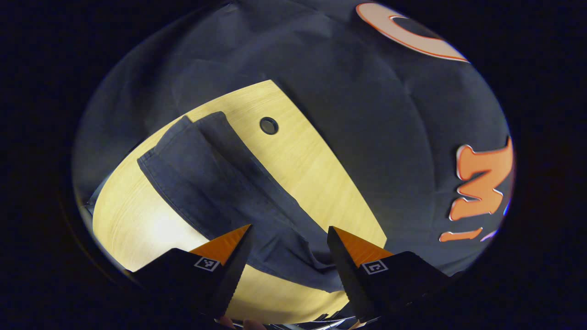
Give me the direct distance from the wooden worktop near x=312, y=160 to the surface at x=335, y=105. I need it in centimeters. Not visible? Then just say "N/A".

20.0 centimetres

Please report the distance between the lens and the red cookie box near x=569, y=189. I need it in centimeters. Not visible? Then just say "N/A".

N/A

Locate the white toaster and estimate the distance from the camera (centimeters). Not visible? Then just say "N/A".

N/A

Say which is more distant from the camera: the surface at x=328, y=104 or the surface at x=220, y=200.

the surface at x=328, y=104

